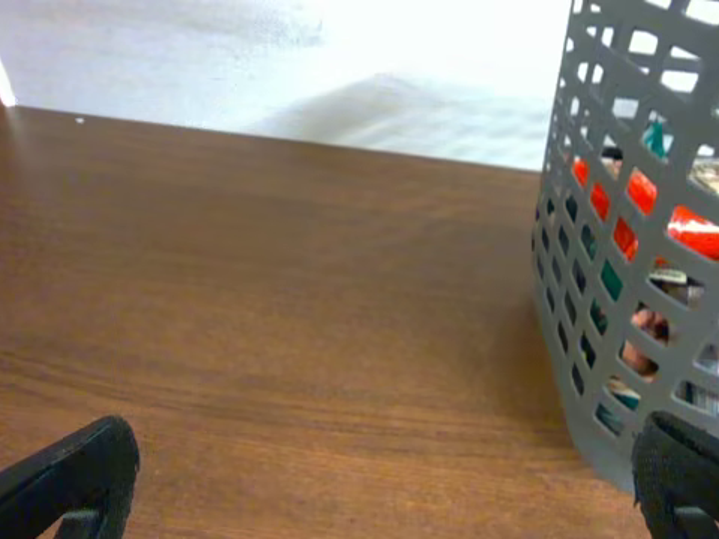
estimated depth of the spot at pixel [265, 116]	0.620 meters
camera-to-spot at pixel [231, 77] distance	0.600 meters
nearest to cam (the spot at pixel [641, 29]|the spot at pixel [86, 385])	The spot at pixel [641, 29]
the spot at pixel [231, 92] distance to camera	0.610 meters
the spot at pixel [259, 53] distance from viewpoint	0.578 meters
the spot at pixel [641, 29] to the spot at pixel [259, 53] straight line	0.484 meters
depth at the spot at pixel [462, 207]	0.509 meters
